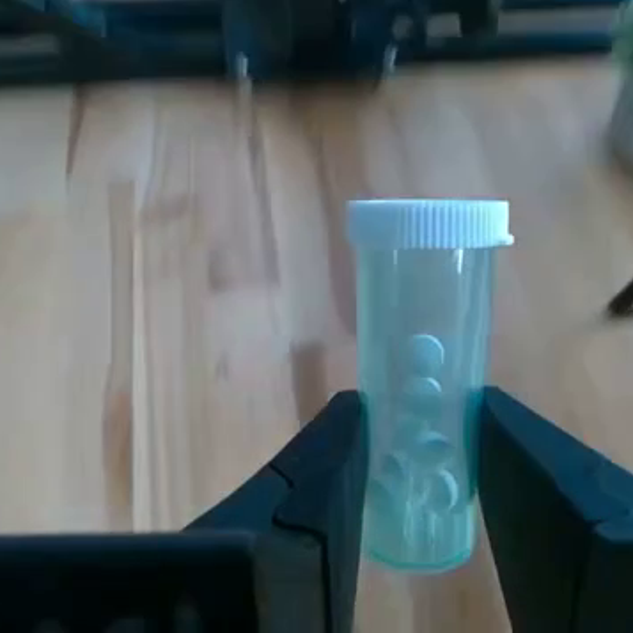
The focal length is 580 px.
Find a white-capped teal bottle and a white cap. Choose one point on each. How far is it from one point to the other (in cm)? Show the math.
White-capped teal bottle: pixel (424, 242), depth ≈ 9.1 cm
White cap: pixel (394, 224), depth ≈ 9.1 cm
Offset in the image plane ≈ 0.6 cm
Depth offset = 9.1 − 9.1 = 0.0 cm
Total distance = √(offset in the image plane² + depth offset²) = √(0.6² + 0.0²) = 0.6 cm
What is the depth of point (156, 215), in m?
0.36
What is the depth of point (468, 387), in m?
0.10
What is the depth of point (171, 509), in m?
0.29
